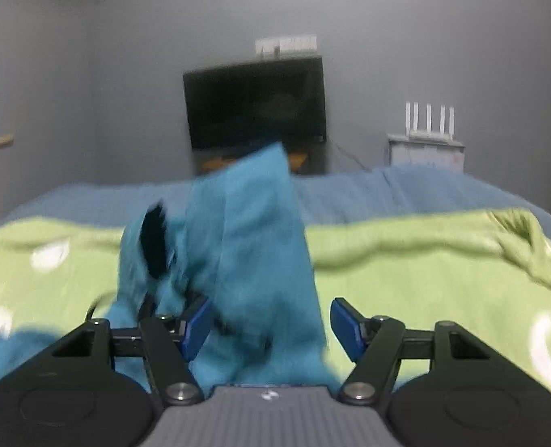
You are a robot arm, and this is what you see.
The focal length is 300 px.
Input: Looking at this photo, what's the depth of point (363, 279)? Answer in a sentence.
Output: Point (363, 279) lies at roughly 14.7 inches from the camera.
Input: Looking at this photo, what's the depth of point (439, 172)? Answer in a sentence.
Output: Point (439, 172) lies at roughly 25.6 inches from the camera.
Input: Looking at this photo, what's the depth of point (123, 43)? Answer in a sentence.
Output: Point (123, 43) lies at roughly 68.4 inches from the camera.
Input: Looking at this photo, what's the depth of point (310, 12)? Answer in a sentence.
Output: Point (310, 12) lies at roughly 56.9 inches from the camera.
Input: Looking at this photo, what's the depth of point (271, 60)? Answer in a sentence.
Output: Point (271, 60) lies at roughly 58.5 inches from the camera.
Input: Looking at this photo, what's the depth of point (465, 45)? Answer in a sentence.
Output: Point (465, 45) lies at roughly 49.6 inches from the camera.
